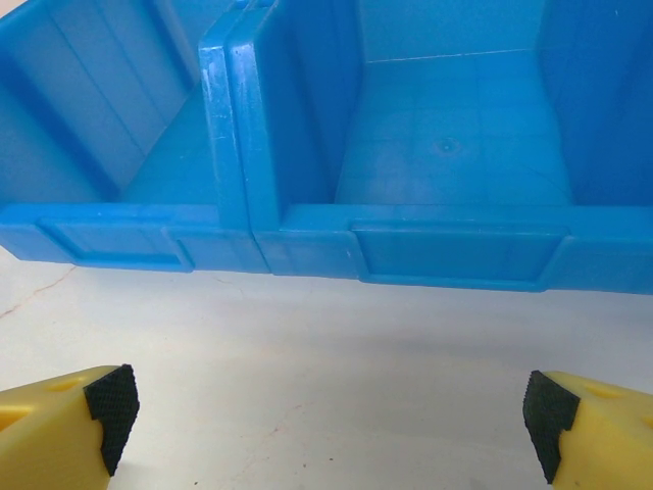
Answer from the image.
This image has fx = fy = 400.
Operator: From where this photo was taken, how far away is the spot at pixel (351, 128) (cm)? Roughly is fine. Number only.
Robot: 27
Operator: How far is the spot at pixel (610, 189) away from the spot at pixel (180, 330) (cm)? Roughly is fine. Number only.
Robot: 20
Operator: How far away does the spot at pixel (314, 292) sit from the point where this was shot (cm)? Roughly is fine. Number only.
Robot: 20
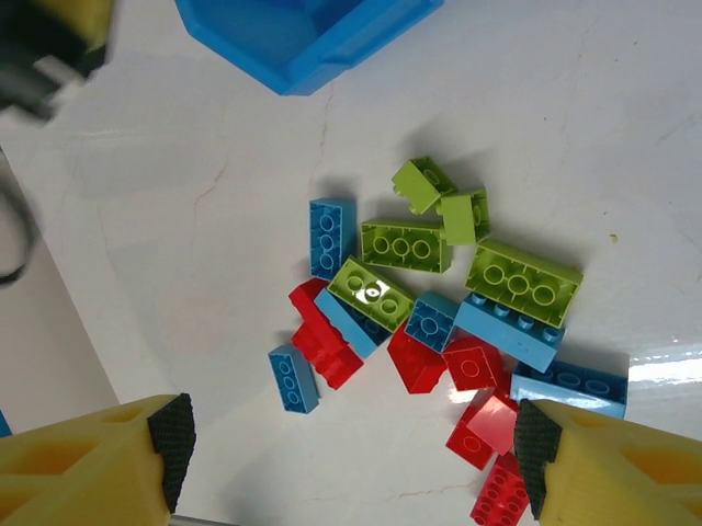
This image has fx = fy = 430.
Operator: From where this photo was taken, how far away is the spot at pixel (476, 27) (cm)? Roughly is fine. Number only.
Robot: 26
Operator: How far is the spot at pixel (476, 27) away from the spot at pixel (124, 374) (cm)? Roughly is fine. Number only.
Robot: 68
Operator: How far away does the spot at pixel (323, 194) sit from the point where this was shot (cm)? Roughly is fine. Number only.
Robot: 36
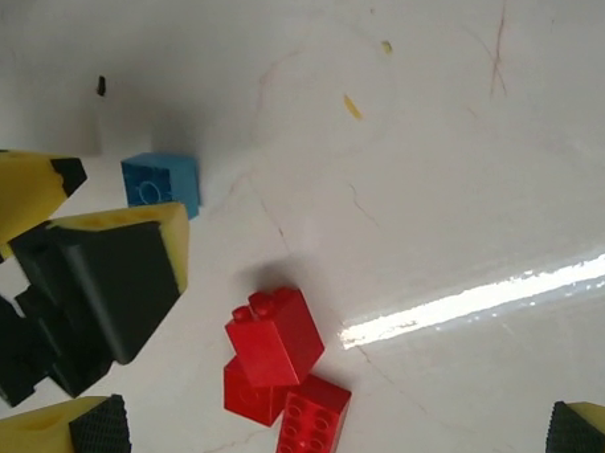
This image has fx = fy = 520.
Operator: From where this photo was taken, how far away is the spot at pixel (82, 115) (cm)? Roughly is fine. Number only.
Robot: 30
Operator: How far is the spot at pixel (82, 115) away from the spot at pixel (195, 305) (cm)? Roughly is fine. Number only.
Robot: 13
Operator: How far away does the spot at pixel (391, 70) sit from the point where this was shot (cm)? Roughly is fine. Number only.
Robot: 22
